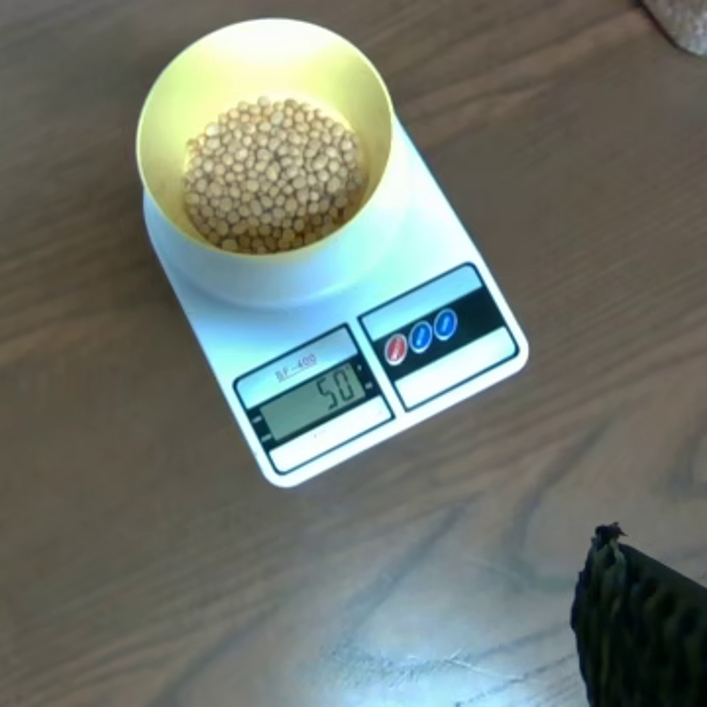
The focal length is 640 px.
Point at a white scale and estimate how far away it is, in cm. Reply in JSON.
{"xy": [338, 370], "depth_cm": 32.9}
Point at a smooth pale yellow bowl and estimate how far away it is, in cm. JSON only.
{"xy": [281, 59], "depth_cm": 31.5}
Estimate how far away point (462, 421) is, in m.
0.336
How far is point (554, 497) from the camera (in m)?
0.325
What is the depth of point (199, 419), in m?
0.349
